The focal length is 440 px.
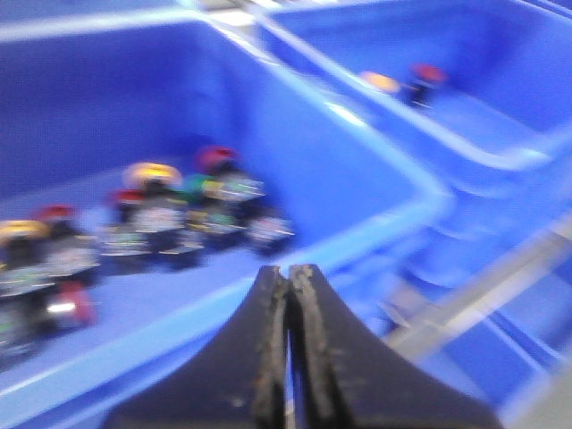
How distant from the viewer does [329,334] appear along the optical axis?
78mm

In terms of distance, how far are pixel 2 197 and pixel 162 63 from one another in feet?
0.669

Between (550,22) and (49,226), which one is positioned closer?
(49,226)

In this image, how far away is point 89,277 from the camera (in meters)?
0.371

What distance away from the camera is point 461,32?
28.21 inches

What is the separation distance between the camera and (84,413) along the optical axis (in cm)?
17.7

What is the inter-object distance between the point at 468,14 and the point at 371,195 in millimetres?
528

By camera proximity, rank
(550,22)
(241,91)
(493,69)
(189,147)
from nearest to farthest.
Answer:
1. (241,91)
2. (189,147)
3. (550,22)
4. (493,69)

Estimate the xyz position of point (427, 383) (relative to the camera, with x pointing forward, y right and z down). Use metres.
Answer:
(0.062, 0.020, 0.027)

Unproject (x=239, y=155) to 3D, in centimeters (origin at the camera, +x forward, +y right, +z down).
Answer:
(47.2, -5.1, -4.2)

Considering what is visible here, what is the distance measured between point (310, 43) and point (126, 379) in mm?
459

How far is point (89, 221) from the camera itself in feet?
1.422

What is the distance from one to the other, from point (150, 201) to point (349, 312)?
0.319 metres

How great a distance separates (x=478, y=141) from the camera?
64.0 centimetres

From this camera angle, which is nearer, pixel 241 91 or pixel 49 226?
pixel 49 226

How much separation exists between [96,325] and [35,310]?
4.7 centimetres

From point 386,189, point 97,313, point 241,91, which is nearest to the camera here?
point 386,189

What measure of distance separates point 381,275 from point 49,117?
1.097 ft

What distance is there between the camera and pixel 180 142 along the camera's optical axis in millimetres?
513

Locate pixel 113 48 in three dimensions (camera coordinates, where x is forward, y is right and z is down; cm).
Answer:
(40.9, -16.0, -13.5)

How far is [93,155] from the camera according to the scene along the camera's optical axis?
0.460m

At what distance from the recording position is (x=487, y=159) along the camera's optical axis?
0.994 ft
